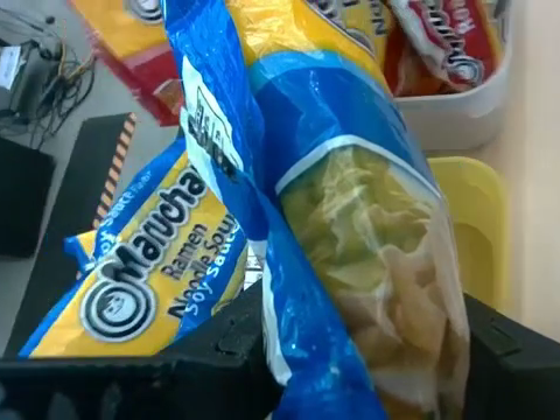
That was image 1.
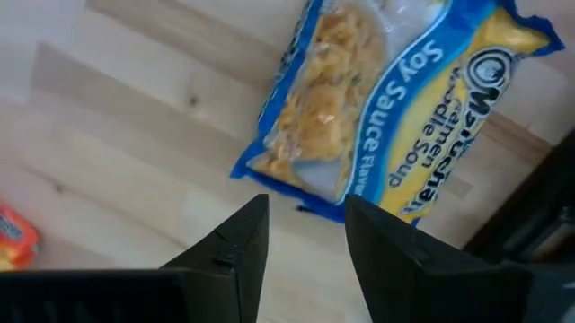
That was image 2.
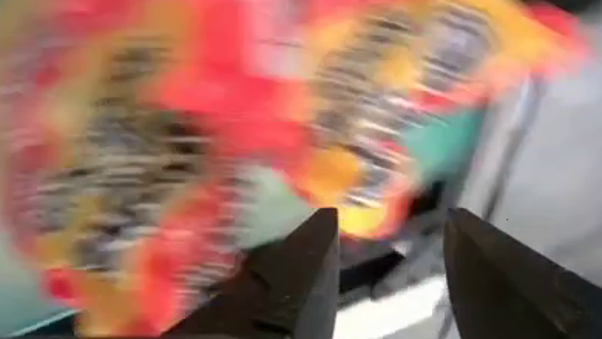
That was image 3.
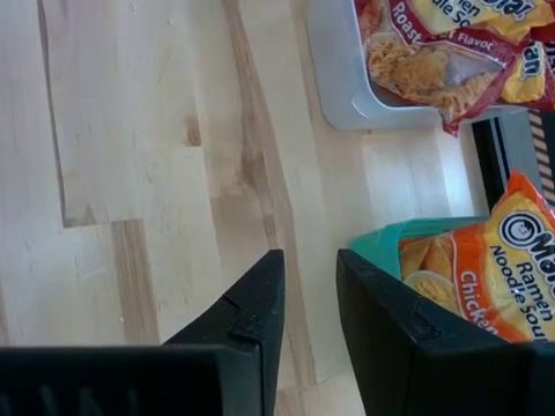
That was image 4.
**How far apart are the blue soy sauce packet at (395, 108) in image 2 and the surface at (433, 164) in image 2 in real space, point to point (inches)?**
It comes to 1.5 in.

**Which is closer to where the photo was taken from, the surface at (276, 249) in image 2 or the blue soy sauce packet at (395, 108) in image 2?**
The blue soy sauce packet at (395, 108) in image 2 is closer to the camera.

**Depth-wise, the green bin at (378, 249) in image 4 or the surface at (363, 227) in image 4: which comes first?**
I'd say the green bin at (378, 249) in image 4.

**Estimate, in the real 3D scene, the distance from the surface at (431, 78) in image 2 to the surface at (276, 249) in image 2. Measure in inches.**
Best guess: 5.8 in.

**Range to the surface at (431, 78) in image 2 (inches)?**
That's 5.1 in.

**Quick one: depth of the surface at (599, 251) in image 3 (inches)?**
123.4 in from the camera.

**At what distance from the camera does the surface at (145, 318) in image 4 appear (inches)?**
Close to 8.9 in.

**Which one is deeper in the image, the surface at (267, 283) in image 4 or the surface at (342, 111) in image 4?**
The surface at (342, 111) in image 4 is deeper.

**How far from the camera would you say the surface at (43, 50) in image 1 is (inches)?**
Estimated at 105.3 in.

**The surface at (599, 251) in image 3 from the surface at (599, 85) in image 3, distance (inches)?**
~67.6 in

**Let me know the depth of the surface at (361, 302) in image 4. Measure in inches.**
About 3.2 in.

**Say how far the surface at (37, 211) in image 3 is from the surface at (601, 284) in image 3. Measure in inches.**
Approximately 166.1 in.

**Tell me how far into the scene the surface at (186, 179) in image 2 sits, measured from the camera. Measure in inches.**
Close to 7.6 in.

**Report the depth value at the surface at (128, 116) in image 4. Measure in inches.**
About 9.4 in from the camera.

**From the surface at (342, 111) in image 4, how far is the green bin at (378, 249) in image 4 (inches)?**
approx 4.0 in

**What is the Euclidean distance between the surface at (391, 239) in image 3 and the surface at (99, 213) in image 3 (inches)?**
Close to 8.4 in.

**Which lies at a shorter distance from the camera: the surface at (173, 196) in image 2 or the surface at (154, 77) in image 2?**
Looks like the surface at (154, 77) in image 2.

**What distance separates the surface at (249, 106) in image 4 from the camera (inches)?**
The surface at (249, 106) in image 4 sits about 10.8 in away.

